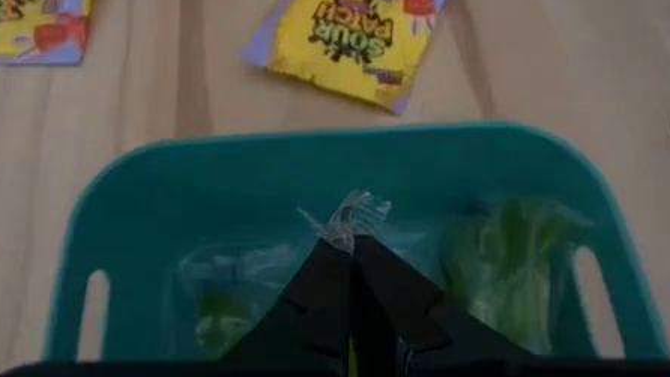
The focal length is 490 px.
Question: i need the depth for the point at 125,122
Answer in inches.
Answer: 8.6

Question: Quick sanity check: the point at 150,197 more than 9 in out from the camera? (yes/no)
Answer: no

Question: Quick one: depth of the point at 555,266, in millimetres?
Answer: 147

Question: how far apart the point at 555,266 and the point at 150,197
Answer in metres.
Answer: 0.126

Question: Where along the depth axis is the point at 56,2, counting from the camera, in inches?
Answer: 9.4

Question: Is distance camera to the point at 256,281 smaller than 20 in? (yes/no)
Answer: yes

